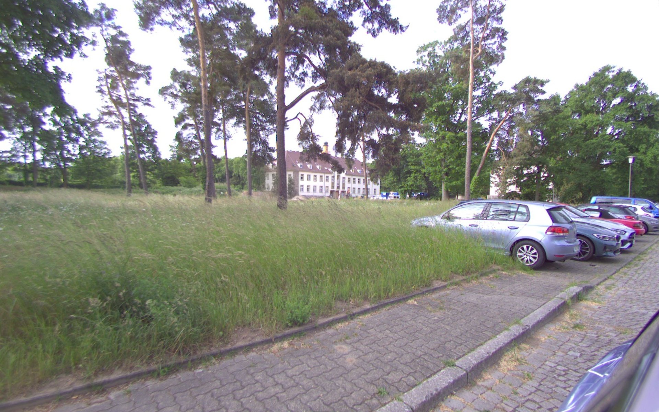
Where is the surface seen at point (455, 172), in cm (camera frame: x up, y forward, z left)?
(498, 5974, -2289)

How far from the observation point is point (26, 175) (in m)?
75.5

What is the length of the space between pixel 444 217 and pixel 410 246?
1526mm

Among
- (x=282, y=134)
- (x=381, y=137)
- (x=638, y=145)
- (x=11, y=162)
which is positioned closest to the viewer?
(x=381, y=137)

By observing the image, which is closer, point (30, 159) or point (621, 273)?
point (621, 273)

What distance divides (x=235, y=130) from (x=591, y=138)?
64.5 m

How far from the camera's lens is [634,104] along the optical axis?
64.7 metres

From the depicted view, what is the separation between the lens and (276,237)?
4946 millimetres

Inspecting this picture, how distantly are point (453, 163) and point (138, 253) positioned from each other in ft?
188

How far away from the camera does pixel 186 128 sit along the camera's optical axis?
54.9 m

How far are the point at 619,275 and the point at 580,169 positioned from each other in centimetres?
6660

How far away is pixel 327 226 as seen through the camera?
5.12 metres

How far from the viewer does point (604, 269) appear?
7.63 meters

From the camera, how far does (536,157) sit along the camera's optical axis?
56915 mm

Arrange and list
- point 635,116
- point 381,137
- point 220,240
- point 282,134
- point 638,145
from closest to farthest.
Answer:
point 220,240 < point 381,137 < point 282,134 < point 635,116 < point 638,145

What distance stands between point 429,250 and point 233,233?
3.50 metres

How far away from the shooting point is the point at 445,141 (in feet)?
172

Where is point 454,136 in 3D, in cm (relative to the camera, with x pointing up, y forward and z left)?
(950, 5165, -1969)

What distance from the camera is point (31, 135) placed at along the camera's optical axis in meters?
76.2

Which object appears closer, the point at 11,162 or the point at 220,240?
the point at 220,240

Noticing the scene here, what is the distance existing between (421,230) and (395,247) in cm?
174

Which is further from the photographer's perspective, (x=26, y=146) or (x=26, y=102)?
(x=26, y=146)

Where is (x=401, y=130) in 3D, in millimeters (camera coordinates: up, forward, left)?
(2228, 10979, -2454)
